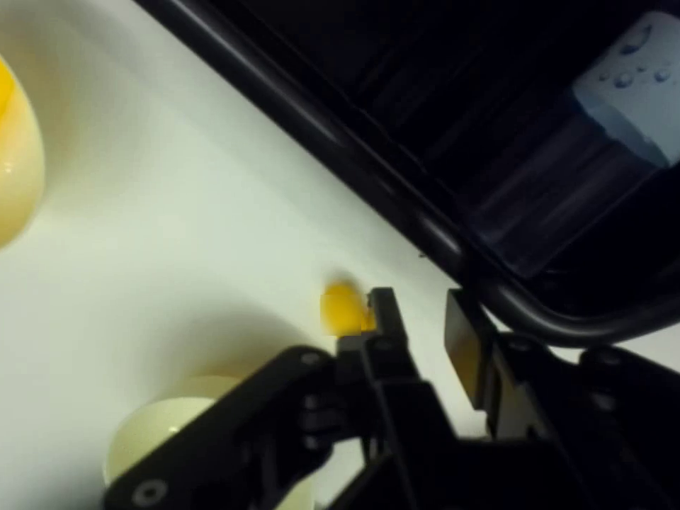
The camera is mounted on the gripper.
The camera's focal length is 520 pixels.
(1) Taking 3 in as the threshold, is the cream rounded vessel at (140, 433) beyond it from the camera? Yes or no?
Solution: Yes.
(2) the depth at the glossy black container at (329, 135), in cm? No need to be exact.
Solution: 15 cm.
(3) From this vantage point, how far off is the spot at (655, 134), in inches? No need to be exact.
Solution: 5 in.
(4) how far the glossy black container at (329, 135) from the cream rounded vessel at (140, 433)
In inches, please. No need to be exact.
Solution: 5 in.
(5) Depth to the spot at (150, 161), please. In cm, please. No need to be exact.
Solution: 19 cm.
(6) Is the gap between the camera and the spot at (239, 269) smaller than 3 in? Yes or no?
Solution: No.
